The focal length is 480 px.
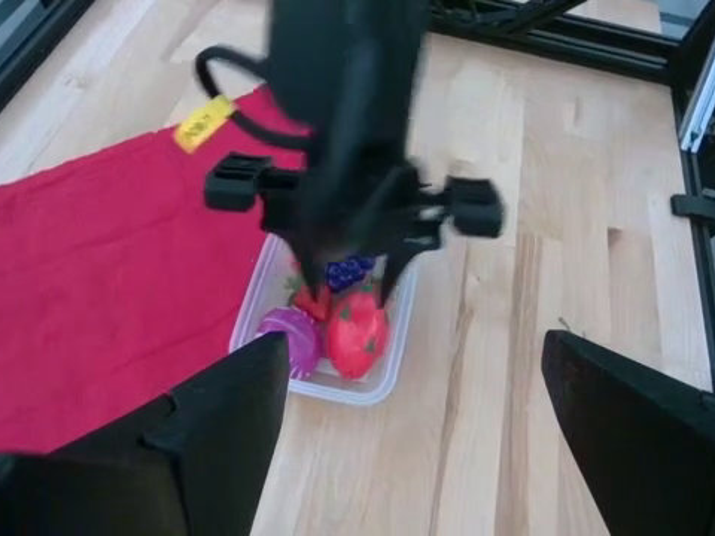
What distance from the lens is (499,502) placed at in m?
0.352

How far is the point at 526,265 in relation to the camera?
17.93 inches

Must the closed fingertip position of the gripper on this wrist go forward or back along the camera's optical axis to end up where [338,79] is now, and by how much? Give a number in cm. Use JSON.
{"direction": "forward", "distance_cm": 7.5}

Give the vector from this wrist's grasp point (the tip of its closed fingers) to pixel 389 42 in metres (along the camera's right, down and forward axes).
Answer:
(-0.003, -0.102, 0.066)

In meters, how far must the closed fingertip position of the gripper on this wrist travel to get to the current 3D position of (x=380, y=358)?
0.271

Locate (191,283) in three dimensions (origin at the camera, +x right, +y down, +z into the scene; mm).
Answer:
(-142, 13, 419)

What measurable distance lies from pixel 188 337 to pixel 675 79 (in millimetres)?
654

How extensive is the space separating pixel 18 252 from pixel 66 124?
0.502ft

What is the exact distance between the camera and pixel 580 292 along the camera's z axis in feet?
1.463

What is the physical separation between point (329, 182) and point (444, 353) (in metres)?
0.229

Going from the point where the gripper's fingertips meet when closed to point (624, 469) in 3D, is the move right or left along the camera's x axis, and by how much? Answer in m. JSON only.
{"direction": "right", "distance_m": 0.029}

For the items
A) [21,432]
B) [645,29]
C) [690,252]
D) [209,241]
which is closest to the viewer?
[21,432]

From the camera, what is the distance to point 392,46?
0.176 metres

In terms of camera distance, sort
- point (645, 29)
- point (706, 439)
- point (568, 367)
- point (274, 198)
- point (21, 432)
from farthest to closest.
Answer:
point (645, 29) > point (21, 432) > point (274, 198) > point (568, 367) > point (706, 439)

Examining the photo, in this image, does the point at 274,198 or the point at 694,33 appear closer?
the point at 274,198

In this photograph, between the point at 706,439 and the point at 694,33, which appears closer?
the point at 706,439

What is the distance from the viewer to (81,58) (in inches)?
21.42

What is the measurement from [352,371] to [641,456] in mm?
300

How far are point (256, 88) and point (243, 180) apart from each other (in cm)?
30.1

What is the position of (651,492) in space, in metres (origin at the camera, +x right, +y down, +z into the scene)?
(0.044, 0.034, 0.070)

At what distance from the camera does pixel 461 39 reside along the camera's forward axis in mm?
618

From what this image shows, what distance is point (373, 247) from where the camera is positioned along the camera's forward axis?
25.4 centimetres

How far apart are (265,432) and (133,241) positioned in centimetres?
39.2

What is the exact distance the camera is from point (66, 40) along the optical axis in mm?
557

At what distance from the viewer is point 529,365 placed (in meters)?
0.407

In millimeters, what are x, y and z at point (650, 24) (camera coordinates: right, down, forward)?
(410, -341, 655)

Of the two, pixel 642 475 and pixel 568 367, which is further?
pixel 568 367
